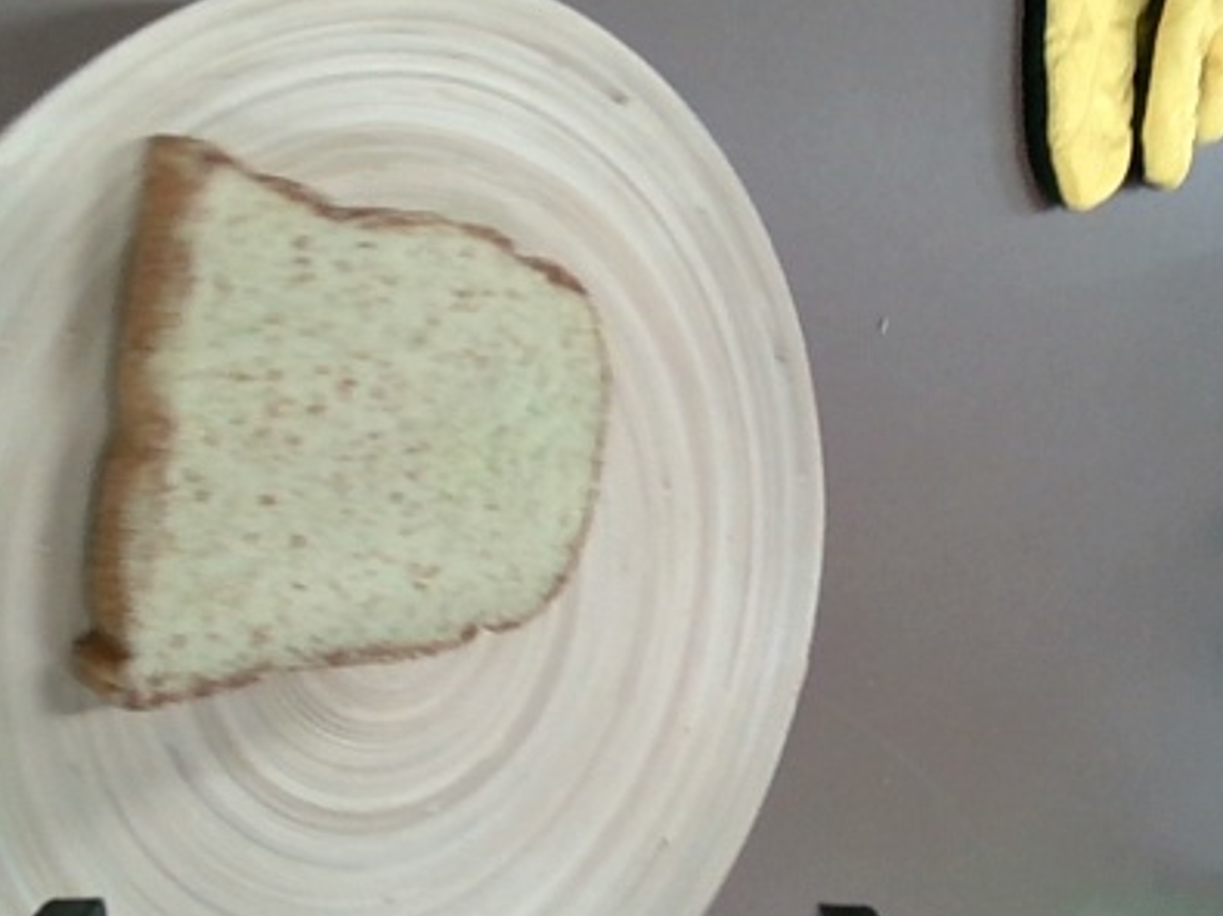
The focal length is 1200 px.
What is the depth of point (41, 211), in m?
0.225
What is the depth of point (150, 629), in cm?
25.2
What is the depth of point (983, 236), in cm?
54.7
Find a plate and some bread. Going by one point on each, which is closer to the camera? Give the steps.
Plate: pixel (397, 889), depth ≈ 33.3 cm
Bread: pixel (351, 471), depth ≈ 28.2 cm
Depths: 28.2 < 33.3
Closer to the camera: bread
